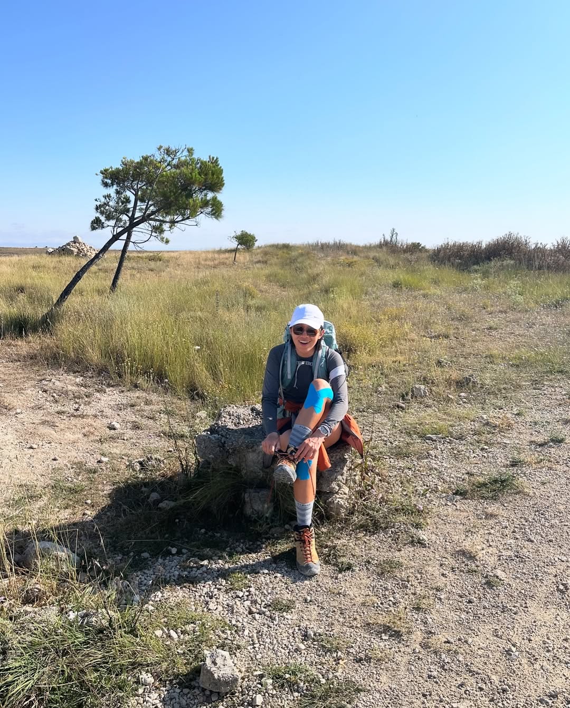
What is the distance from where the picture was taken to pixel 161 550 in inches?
117

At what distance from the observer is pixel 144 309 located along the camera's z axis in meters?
8.05

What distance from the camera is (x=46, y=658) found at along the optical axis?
6.46 ft

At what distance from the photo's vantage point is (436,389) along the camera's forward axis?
5.78 m

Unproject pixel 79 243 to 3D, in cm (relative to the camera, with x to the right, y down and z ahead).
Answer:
(-1110, -598, 2706)

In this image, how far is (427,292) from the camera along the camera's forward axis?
1222 cm

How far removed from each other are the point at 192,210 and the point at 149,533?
767cm

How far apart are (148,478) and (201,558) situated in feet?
3.29

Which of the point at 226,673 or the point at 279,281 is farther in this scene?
the point at 279,281

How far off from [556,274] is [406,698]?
1410 cm

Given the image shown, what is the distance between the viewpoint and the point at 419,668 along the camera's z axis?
2172mm

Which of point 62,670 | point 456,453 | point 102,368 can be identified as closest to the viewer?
point 62,670

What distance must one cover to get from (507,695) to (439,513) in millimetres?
1416

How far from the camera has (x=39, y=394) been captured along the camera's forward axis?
553 centimetres

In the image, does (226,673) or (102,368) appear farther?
(102,368)

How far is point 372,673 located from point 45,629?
4.56ft

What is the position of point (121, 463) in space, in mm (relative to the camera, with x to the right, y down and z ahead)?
(-1318, 886, 4047)

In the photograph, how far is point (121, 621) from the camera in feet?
7.14

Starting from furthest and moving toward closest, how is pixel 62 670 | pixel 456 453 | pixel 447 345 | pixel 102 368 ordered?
pixel 447 345 > pixel 102 368 > pixel 456 453 > pixel 62 670

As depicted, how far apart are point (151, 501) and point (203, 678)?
154cm

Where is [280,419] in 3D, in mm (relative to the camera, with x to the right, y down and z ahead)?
(-29, 418, 3205)

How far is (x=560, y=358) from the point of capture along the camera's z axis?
682cm

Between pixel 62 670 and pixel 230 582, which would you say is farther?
pixel 230 582
